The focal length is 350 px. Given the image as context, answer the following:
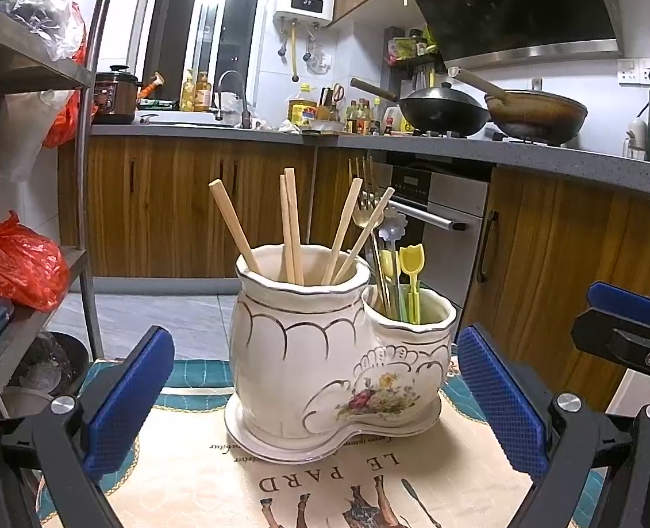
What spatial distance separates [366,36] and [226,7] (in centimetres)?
92.8

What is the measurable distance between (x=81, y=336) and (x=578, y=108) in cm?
179.7

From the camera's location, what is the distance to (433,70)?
1.479 meters

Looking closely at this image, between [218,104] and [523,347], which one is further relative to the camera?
[218,104]

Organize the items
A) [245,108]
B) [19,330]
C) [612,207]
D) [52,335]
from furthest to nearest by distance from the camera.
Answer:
[245,108] → [52,335] → [612,207] → [19,330]

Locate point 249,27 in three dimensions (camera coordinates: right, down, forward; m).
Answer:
(-0.477, -1.495, 1.856)

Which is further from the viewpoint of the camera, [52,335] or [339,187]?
[339,187]

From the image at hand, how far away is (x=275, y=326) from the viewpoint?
19.7 centimetres

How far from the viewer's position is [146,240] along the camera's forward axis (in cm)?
144.3

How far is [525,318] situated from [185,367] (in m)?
0.580

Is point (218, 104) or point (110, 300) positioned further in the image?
point (218, 104)

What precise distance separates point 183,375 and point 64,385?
655mm

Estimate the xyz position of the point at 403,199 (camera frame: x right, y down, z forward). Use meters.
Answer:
(0.221, -0.179, 0.962)

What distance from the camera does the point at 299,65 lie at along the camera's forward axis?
1.905 meters

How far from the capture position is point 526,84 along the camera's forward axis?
1076mm

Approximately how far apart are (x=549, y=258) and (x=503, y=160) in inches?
7.99

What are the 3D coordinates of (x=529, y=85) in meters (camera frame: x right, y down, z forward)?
(0.793, -0.660, 1.064)

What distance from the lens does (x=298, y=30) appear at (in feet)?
5.952

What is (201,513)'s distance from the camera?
7.09 inches

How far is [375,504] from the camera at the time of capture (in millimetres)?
208

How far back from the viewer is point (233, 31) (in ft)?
6.006

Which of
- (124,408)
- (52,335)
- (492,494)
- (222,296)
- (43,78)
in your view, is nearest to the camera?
(124,408)

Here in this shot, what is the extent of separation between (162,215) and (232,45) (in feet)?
4.078
